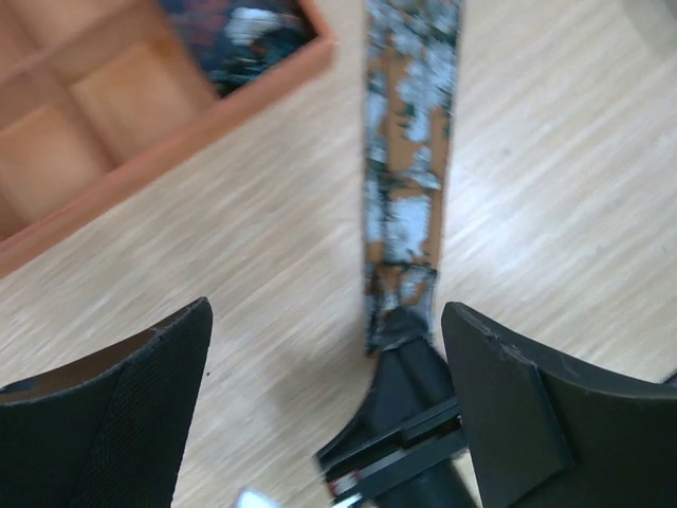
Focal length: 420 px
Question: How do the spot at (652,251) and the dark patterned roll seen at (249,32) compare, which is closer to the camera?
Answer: the dark patterned roll seen at (249,32)

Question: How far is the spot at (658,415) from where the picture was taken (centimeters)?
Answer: 5.2 centimeters

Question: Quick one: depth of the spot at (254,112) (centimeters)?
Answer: 30.5 centimeters

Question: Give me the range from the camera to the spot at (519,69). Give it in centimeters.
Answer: 32.8 centimeters

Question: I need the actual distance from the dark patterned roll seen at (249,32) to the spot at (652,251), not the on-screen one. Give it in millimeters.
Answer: 358 millimeters

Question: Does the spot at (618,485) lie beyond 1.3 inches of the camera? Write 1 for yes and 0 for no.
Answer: 1

